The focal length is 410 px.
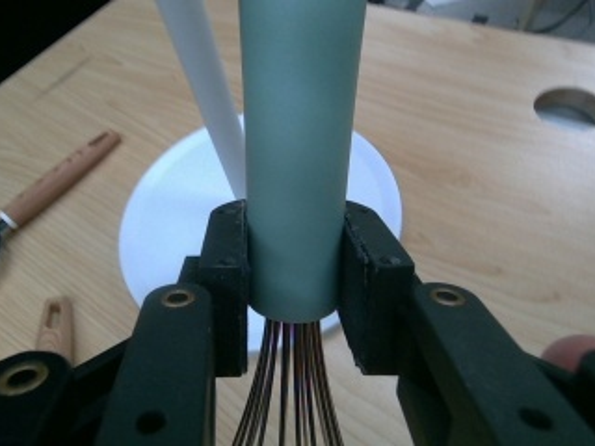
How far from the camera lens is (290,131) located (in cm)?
7.9

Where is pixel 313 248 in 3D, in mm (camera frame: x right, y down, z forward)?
(3, 5, 88)

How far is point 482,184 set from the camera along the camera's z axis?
0.299 metres

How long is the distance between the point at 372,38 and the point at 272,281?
0.384 m

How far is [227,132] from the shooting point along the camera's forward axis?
0.730ft

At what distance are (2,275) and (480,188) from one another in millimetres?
370

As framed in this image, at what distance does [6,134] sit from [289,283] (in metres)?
0.446

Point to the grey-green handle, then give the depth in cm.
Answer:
(296, 140), 7.9 cm

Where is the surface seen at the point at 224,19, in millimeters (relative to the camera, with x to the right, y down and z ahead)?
(-86, -239, 466)

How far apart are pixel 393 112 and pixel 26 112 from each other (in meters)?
0.382

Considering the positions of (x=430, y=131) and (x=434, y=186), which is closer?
(x=434, y=186)

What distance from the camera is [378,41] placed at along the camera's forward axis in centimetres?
40.5

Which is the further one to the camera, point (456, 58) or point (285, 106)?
point (456, 58)

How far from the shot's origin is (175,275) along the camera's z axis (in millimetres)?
274

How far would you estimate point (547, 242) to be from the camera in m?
0.270

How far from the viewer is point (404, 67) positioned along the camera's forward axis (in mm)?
379

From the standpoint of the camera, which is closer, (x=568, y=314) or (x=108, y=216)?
(x=568, y=314)

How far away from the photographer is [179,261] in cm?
28.0
